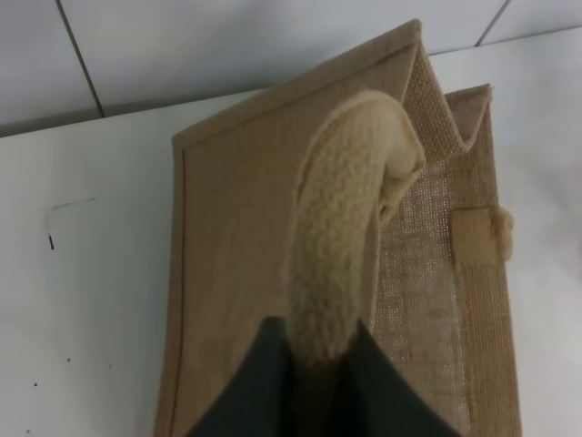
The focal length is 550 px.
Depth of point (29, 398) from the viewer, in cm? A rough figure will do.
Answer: 35 cm
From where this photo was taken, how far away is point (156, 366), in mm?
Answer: 367 mm
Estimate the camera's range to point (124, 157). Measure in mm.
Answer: 390 mm
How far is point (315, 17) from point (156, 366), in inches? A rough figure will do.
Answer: 10 in
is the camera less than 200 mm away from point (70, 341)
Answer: no
